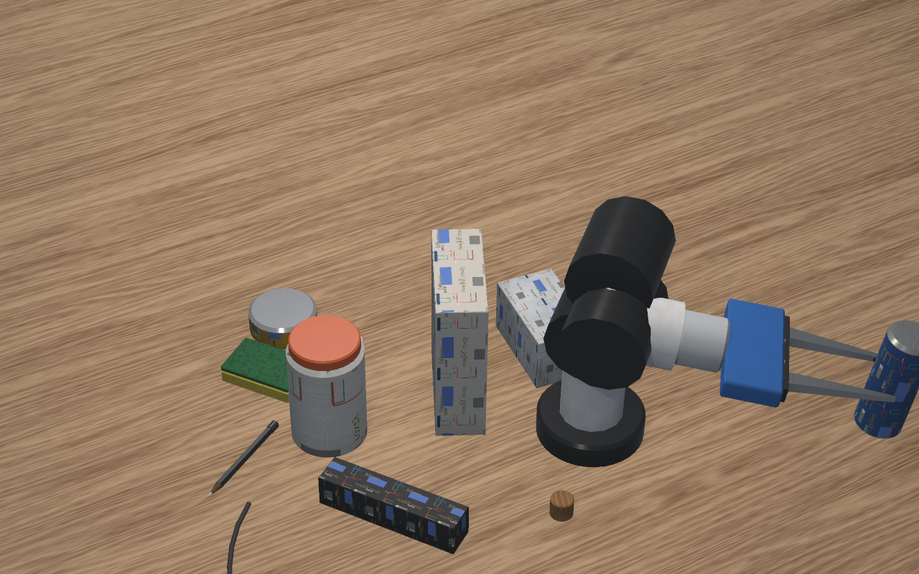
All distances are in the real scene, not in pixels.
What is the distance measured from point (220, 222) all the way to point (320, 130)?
25.0 cm

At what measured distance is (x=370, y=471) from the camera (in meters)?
1.96

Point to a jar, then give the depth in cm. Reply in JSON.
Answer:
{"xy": [327, 386], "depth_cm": 195.1}

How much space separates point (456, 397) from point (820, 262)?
587 millimetres

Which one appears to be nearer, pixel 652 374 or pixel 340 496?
pixel 340 496

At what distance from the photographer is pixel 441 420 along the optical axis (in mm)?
2042

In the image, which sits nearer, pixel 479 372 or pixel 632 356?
pixel 632 356

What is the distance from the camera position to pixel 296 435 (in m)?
2.02

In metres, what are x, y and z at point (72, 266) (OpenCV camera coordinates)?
(-0.508, -0.027, 2.294)

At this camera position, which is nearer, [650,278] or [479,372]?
[650,278]

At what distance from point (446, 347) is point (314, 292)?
13.49 inches

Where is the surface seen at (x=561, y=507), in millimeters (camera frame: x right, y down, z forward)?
(113, 245, 1941)

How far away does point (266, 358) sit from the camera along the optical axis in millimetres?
2125

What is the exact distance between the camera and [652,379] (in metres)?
2.14

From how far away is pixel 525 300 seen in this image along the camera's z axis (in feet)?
7.01

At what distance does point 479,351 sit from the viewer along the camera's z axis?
1976 mm

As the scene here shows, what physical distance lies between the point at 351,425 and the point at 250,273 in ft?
1.20

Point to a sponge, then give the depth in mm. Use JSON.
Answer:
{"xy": [258, 369], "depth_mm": 2109}

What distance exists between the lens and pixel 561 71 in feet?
8.74
